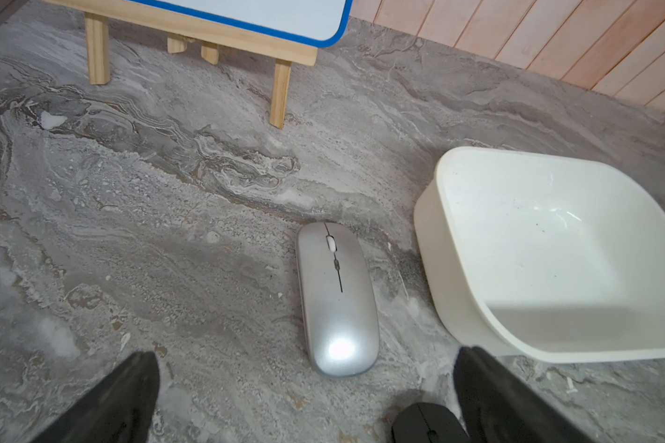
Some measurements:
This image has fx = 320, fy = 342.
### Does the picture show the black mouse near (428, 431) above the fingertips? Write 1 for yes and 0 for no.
0

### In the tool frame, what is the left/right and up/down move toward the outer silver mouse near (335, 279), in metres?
0.021 to the right / 0.079 down

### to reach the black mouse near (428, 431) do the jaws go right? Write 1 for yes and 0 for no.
1

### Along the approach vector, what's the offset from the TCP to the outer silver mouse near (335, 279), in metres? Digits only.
0.116

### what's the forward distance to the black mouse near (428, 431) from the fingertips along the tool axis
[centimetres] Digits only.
5.0

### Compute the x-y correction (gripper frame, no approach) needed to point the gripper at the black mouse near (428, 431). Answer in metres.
0.078 to the right / 0.137 down

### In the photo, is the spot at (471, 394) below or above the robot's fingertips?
below

